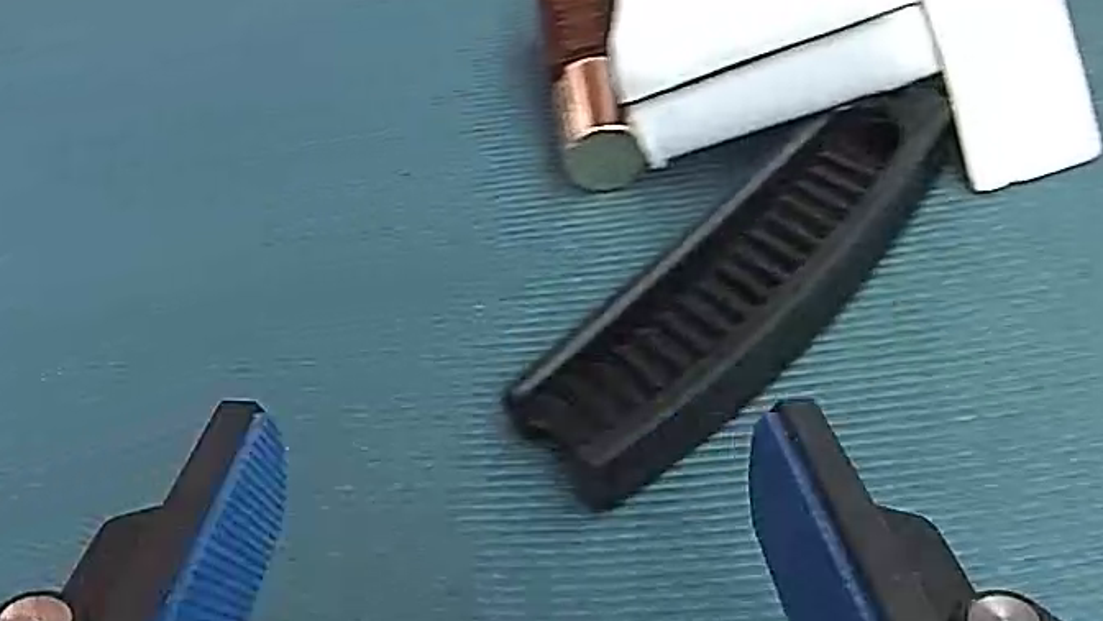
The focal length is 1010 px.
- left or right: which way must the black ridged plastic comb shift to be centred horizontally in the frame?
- left
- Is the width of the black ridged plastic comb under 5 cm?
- yes
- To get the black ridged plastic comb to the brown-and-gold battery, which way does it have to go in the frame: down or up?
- up
